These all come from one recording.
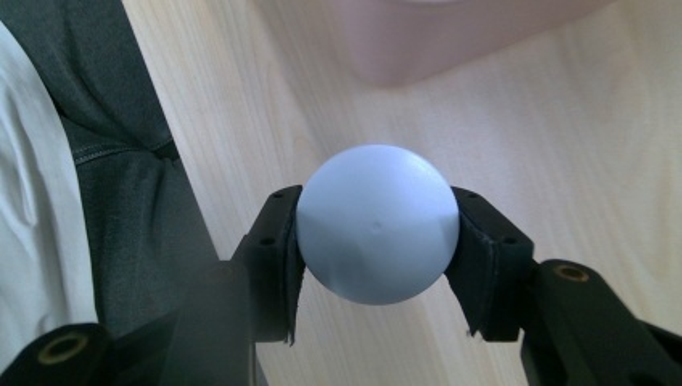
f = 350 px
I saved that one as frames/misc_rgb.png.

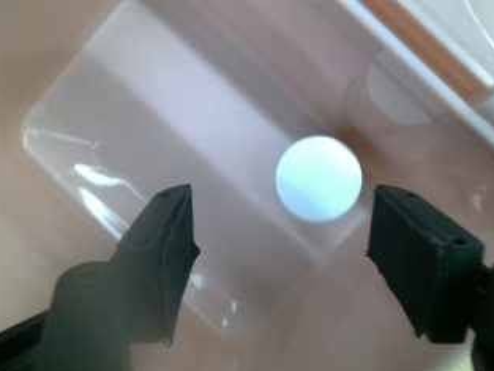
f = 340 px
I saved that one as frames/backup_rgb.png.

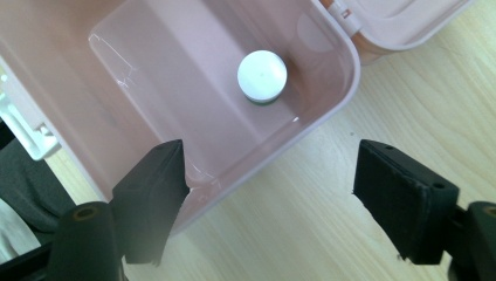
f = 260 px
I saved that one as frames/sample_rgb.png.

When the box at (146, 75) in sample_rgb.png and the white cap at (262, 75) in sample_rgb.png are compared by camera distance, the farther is the box.
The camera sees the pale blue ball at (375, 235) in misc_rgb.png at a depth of 0.083m.
